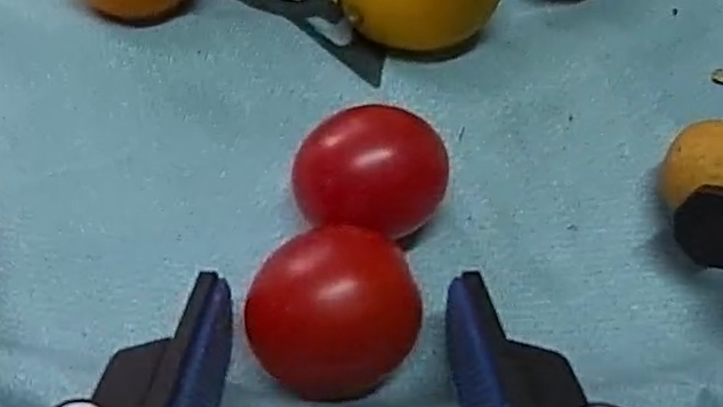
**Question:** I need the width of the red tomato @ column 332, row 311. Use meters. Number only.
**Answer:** 0.03

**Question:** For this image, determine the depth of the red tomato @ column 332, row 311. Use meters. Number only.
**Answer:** 0.11

